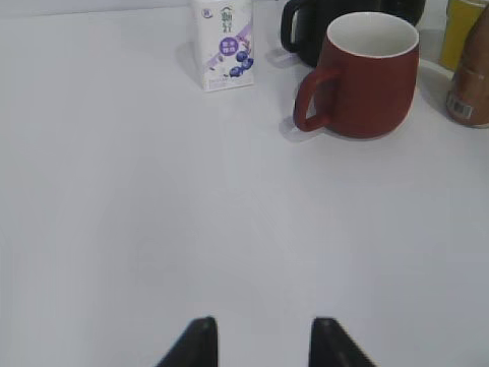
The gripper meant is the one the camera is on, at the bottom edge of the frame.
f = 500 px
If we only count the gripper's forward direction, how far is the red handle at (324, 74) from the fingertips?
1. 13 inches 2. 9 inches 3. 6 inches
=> 1.
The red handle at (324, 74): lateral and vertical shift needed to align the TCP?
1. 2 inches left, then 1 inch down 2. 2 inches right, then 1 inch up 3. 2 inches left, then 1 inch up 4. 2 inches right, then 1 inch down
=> 2.
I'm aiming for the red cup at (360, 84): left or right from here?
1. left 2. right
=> 2.
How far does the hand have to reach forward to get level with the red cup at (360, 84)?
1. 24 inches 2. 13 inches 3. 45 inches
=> 2.
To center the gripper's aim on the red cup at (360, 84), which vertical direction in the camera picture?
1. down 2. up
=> 2.
